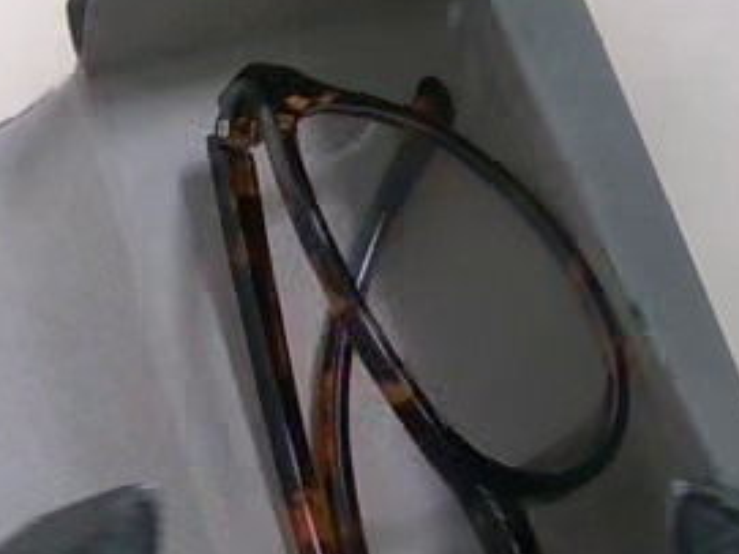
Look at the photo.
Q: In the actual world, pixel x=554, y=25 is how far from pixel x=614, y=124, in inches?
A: 0.5in
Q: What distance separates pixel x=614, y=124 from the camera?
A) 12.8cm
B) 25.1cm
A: A)
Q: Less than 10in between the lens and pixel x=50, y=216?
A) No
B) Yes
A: B)
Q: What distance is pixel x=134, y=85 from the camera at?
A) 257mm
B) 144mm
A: B)
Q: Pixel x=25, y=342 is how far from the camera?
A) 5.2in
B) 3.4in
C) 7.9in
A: A)
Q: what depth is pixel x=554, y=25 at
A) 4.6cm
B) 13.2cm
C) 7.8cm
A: B)
